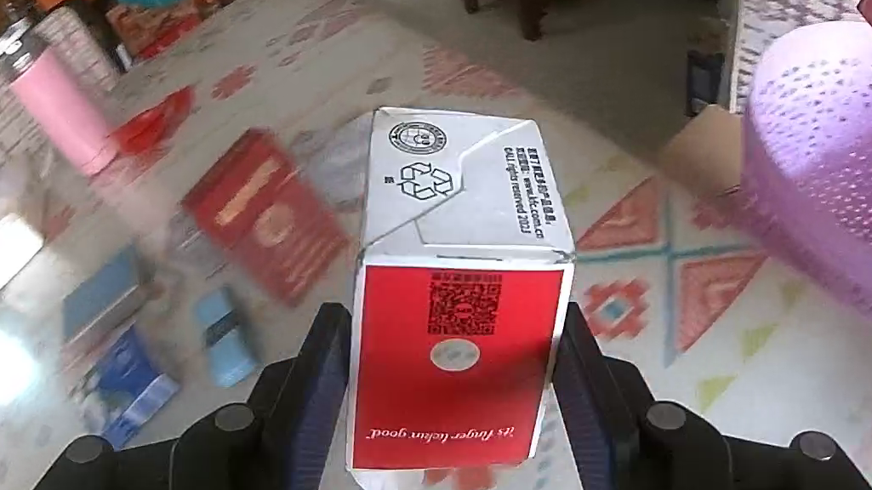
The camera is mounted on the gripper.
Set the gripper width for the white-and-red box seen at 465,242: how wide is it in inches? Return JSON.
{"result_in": 1.6}
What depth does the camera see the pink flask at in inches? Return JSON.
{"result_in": 15.0}
